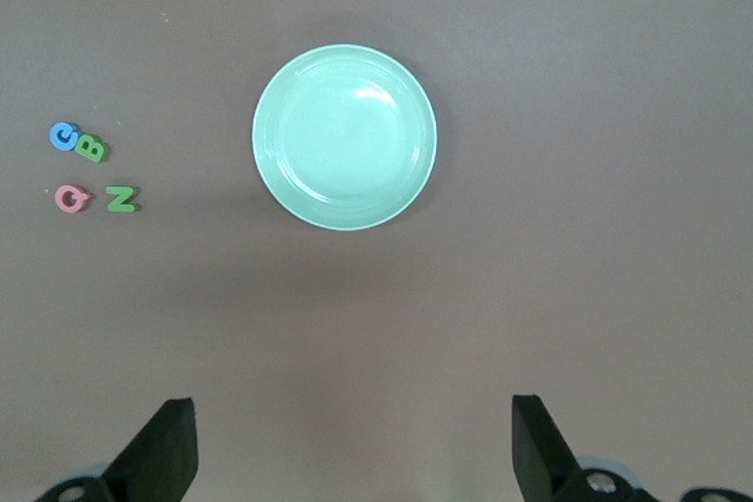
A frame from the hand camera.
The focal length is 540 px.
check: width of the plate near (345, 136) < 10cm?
no
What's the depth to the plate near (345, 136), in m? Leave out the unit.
0.595
